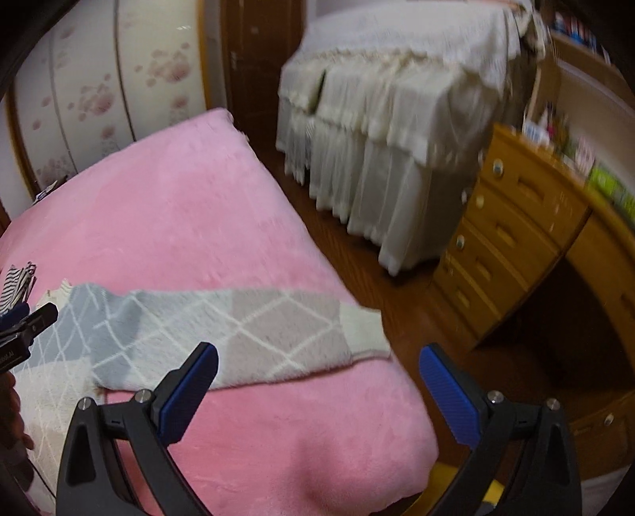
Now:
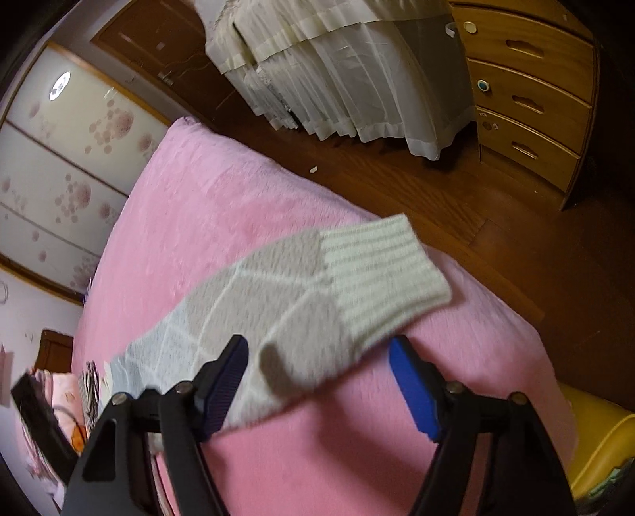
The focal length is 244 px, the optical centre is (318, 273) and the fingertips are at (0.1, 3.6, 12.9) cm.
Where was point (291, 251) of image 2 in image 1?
[323, 303]
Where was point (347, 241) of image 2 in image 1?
[351, 312]
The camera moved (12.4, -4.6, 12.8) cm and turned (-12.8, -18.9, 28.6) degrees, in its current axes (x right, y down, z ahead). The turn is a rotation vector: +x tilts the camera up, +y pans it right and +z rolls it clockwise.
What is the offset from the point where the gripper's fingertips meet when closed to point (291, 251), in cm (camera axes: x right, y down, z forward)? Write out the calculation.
Same point in image 1: (323, 303)
Lens distortion: small
With the camera's turn undone = (323, 303) rotated by (12.8, 18.9, -28.6) degrees = (405, 223)
Shift in x = 405 − 291 = 114 px
Pixels from centre = 405 − 318 = 87 px
Depth = (focal length × move right − pixels from centre × move ahead) ÷ shift = (244 × 12.4 − 87 × 12.8) ÷ 114 = (3025.6 − 1113.6) ÷ 114 = 1912 ÷ 114 = 16.8 cm
Right of the camera = (x − centre x) × depth ÷ focal length = (291 − 318) × 16.8 ÷ 244 = -1.9 cm
Down from the camera = (y − centre y) × depth ÷ focal length = (251 − 273) × 16.8 ÷ 244 = -1.5 cm
From the fingertips = (right, down, depth) − fingertips = (-1.9, -1.5, 16.8) − (0.1, 3.6, 12.9) = (-2.0, -5.1, 3.9) cm
Between the fingers? no
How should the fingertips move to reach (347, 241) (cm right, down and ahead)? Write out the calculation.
Same point in image 1: (351, 312)
Lens distortion: small
With the camera's turn undone = (351, 312) rotated by (12.8, 18.9, -28.6) degrees = (440, 216)
Shift in x = 440 − 347 = 93 px
Pixels from centre = 440 − 318 = 122 px
Depth = (focal length × move right − pixels from centre × move ahead) ÷ shift = (244 × 12.4 − 122 × 12.8) ÷ 93 = (3025.6 − 1561.6) ÷ 93 = 1464 ÷ 93 = 15.7 cm
Right of the camera = (x − centre x) × depth ÷ focal length = (347 − 318) × 15.7 ÷ 244 = 1.9 cm
Down from the camera = (y − centre y) × depth ÷ focal length = (241 − 273) × 15.7 ÷ 244 = -2.1 cm
From the fingertips = (right, down, depth) − fingertips = (1.9, -2.1, 15.7) − (0.1, 3.6, 12.9) = (1.8, -5.7, 2.8) cm
Between the fingers? no
